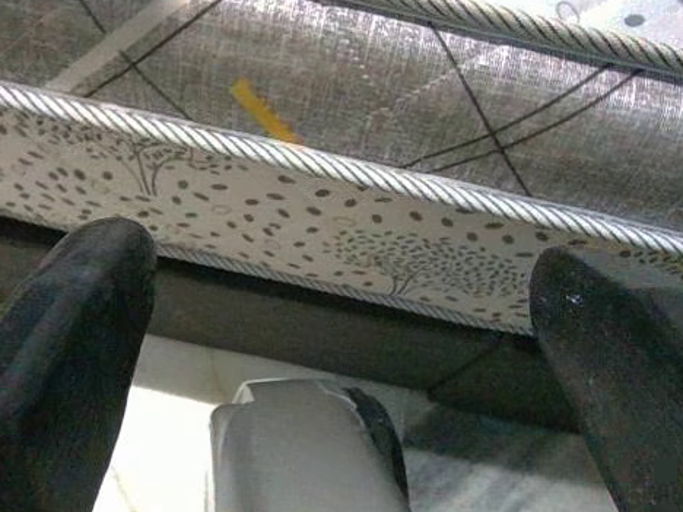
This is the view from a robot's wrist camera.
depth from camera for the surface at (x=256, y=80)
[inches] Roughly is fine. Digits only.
9
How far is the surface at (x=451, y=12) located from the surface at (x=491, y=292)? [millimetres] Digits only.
169
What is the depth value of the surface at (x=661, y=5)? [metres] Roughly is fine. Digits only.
0.22
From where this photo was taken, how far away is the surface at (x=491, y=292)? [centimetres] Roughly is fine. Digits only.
33
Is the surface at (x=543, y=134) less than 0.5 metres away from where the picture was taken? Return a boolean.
True
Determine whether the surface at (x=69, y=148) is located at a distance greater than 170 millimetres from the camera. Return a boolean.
True
